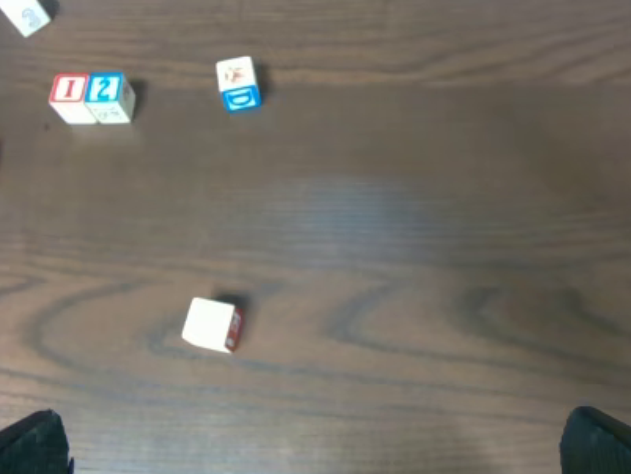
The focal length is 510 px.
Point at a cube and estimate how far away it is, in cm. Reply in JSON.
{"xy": [211, 329], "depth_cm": 35.2}
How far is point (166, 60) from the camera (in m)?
0.469
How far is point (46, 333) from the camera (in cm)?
39.2
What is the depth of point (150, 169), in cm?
43.2
